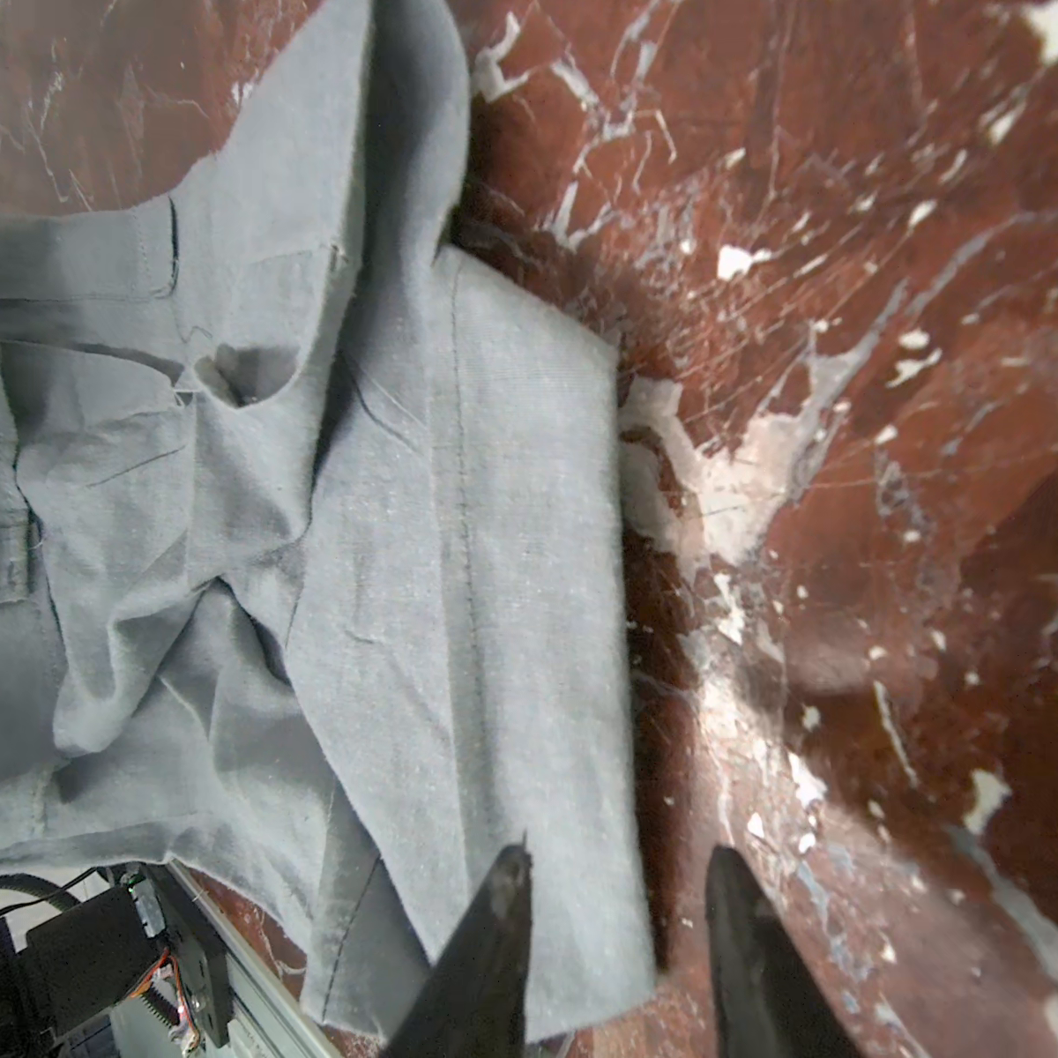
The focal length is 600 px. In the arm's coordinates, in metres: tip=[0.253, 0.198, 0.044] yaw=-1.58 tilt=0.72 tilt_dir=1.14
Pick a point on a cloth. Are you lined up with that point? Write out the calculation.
Cloth: at (206, 523)
Where the gripper would land, going straight down: (711, 772)
Offset right in the picture ≈ -0.142 m
Offset up in the picture ≈ 0.038 m
Picture right, in the arm's axes = (cos(yaw), sin(yaw)) = (cos(-1.58), sin(-1.58)) = (-0.009, -1.000)
Picture up, in the arm's axes = (-sin(yaw), cos(yaw)) = (1.000, -0.009)
Move = offset right · picture right + offset up · picture up = -0.142 · (-0.009, -1.000) + 0.038 · (1.000, -0.009) = (0.039, 0.142) m
New position = tip + move = (0.253, 0.198) + (0.039, 0.142) = (0.292, 0.340) m
Distance to move = √(0.039² + 0.142²) = 0.147 m
Lined up (within 0.02 m)? 0.147 ≥ 0.02, so no
